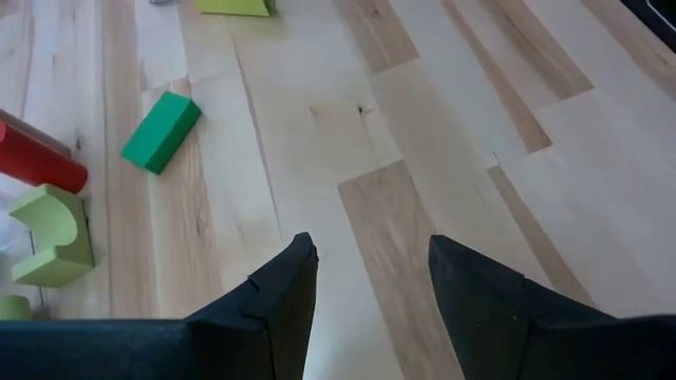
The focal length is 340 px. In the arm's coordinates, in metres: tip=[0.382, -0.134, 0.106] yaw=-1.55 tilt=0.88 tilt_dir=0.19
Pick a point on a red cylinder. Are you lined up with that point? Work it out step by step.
Red cylinder: at (32, 163)
Spot straight below the gripper: (393, 307)
Gap right in the picture ≈ -0.231 m
Gap up in the picture ≈ 0.091 m
Picture right, in the arm's axes = (cos(yaw), sin(yaw)) = (cos(-1.55), sin(-1.55)) = (0.021, -1.000)
Picture up, in the arm's axes = (-sin(yaw), cos(yaw)) = (1.000, 0.021)
Move = gap right * picture right + gap up * picture up = -0.231 * (0.021, -1.000) + 0.091 * (1.000, 0.021) = (0.086, 0.233) m
Target = tip + move = (0.382, -0.134) + (0.086, 0.233) = (0.468, 0.099) m
Length of the move = sqrt(0.086^2 + 0.233^2) = 0.248 m
Lined up (within 0.02 m)? 0.248 >= 0.02, so no
